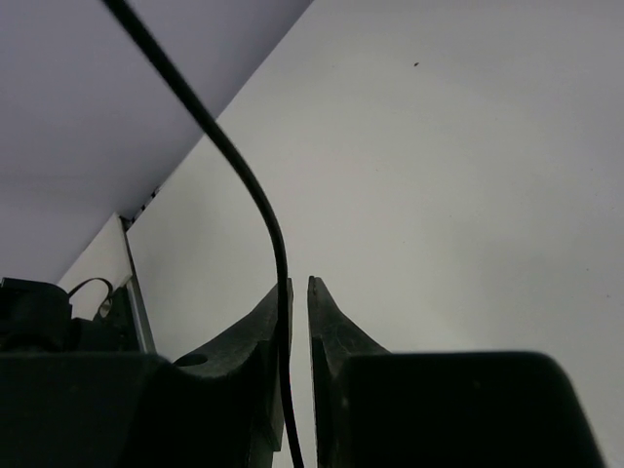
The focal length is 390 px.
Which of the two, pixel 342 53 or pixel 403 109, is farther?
pixel 342 53

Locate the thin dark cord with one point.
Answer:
[251, 180]

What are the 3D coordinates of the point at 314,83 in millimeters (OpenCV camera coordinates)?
(1, -190, 477)

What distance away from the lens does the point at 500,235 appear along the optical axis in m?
0.257

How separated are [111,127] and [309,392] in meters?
0.540

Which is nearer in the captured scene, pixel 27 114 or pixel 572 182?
pixel 572 182

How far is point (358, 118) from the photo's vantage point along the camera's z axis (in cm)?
39.7

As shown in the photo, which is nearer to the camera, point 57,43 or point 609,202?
point 609,202

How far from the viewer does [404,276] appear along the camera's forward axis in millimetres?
288

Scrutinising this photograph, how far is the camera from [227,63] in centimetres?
63.3

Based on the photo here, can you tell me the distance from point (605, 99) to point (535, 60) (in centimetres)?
6.8

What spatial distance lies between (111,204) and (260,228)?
16.03 inches

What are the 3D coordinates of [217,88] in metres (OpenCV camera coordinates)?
(-0.162, -0.251, 0.648)

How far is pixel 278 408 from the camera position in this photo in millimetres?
108

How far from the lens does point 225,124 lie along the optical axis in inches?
22.83

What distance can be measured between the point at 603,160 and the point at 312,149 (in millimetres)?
263

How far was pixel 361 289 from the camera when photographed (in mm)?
306

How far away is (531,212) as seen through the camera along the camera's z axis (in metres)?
0.251
